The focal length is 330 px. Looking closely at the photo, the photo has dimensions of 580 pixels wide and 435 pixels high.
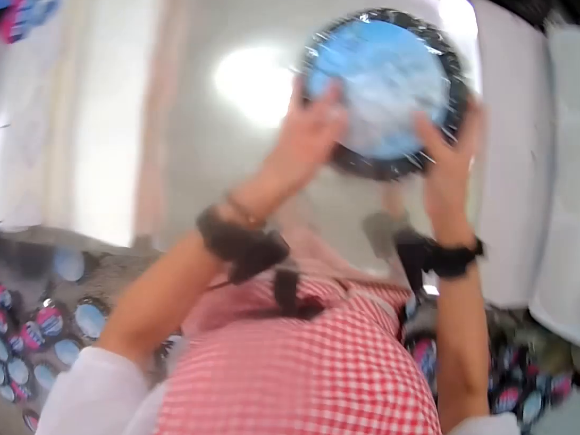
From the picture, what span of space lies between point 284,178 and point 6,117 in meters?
0.394

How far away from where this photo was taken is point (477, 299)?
30.8 centimetres

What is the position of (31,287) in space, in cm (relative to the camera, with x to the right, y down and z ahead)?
(-60.3, 15.6, 58.1)

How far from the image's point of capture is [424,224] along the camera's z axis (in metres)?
0.342

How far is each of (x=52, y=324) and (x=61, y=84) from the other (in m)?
1.151

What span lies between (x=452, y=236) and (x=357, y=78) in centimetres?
19.0

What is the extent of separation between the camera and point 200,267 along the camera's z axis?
0.304 meters

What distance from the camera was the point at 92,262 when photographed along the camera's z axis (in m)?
1.050

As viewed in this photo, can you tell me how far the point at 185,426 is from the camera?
16.5cm

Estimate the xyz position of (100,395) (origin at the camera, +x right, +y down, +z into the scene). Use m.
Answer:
(-0.135, 0.132, 0.185)

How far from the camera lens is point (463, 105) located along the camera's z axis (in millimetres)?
286

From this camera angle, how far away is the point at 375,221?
0.455m

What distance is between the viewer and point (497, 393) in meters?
1.145

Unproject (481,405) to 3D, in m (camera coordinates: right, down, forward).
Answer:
(0.226, 0.194, 0.273)

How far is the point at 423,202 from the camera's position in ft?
1.110

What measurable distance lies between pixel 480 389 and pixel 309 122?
342mm
